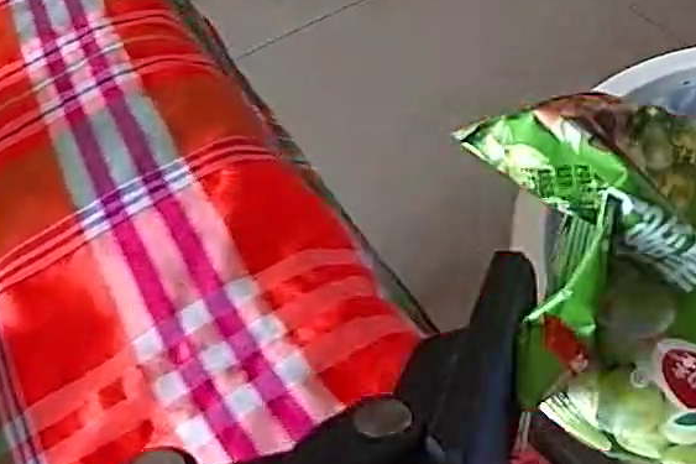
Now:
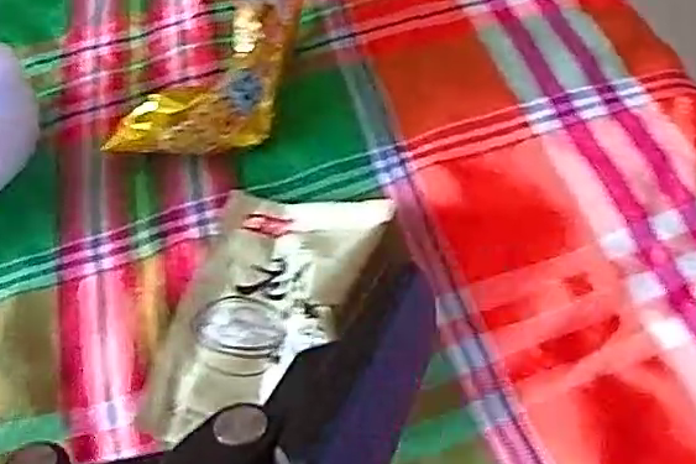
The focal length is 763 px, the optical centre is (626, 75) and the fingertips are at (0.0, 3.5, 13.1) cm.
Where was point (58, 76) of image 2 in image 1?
out of view
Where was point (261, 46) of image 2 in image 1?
out of view
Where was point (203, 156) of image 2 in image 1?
out of view
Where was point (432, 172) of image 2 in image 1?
[4, 298]
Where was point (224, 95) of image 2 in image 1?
out of view
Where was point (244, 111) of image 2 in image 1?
out of view
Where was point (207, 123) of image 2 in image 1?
out of view
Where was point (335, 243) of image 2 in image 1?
out of view
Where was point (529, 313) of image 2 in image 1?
[75, 428]
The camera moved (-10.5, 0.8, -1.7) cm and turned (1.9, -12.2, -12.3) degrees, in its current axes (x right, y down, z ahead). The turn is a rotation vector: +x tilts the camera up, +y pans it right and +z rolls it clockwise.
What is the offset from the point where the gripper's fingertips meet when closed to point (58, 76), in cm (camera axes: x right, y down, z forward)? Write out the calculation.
Match in image 1: out of view, so can't triangulate
Estimated depth ~ 22.7 cm
Right of the camera ~ -21.2 cm
Down from the camera ~ 0.0 cm
Offset = (right, down, depth) - fingertips = (-21.2, 0.0, 22.7) - (0.0, 3.5, 13.1) = (-21.2, -3.5, 9.6) cm
Between the fingers? no
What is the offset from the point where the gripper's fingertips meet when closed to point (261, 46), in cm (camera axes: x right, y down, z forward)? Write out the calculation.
Match in image 1: out of view, so can't triangulate
Estimated depth ~ 21.8 cm
Right of the camera ~ -11.4 cm
Down from the camera ~ -0.9 cm
Offset = (right, down, depth) - fingertips = (-11.4, -0.9, 21.8) - (0.0, 3.5, 13.1) = (-11.4, -4.4, 8.7) cm
Between the fingers? no
